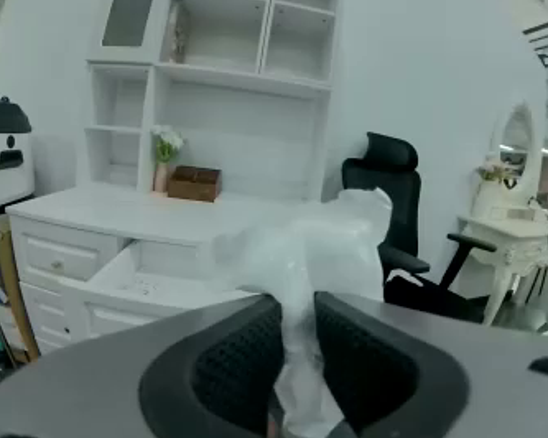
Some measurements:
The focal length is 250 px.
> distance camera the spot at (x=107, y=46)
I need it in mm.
704 mm.
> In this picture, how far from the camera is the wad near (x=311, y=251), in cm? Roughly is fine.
12 cm.
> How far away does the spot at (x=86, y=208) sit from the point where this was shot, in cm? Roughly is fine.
66 cm.
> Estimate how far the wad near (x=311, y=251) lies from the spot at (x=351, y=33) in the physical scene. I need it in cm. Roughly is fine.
130 cm.
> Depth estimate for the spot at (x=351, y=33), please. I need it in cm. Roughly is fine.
97 cm.
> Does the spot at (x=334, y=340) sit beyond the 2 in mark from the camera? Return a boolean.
True
